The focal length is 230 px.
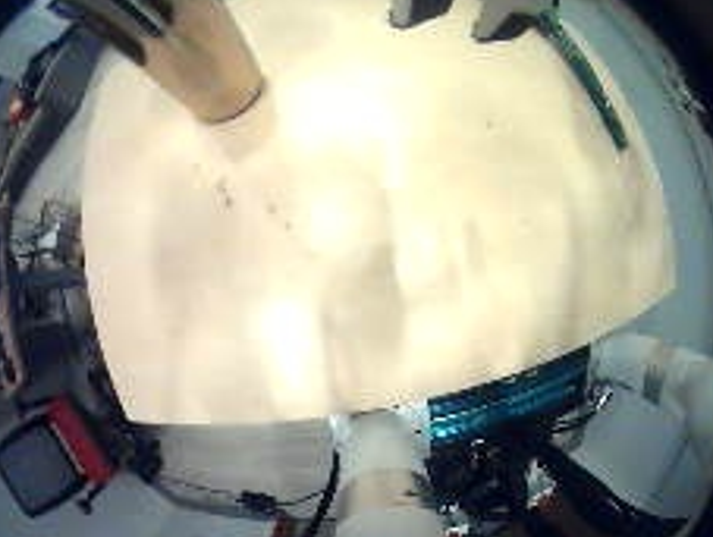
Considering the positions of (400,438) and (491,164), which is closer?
(400,438)

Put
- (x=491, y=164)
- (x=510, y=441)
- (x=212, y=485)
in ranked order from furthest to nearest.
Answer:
(x=212, y=485), (x=510, y=441), (x=491, y=164)

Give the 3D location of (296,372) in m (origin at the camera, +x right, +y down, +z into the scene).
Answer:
(-0.066, 0.117, 0.242)

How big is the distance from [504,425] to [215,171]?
1.861 ft

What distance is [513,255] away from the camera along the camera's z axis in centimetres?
25.4

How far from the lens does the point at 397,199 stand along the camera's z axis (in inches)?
9.90

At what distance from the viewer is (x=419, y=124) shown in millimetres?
255

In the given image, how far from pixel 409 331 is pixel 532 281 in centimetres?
16.7

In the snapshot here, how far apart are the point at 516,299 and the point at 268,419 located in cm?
33.5

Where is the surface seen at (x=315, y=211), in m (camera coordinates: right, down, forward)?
(-0.042, -0.061, 0.248)

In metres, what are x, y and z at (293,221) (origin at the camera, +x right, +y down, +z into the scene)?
(-0.066, -0.052, 0.247)

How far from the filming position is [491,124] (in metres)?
0.26

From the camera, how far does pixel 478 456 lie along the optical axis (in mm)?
302

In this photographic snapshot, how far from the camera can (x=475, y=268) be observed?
0.25 metres

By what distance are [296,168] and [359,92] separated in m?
0.12

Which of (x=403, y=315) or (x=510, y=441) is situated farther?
(x=510, y=441)

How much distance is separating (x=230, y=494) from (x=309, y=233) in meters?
1.63

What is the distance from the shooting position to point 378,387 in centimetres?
24.5

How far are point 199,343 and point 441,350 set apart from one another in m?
0.29

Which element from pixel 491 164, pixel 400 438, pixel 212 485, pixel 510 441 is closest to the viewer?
pixel 400 438

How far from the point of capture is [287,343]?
24.3 cm

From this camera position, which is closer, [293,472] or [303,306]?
[303,306]

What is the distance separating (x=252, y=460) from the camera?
86.6 centimetres
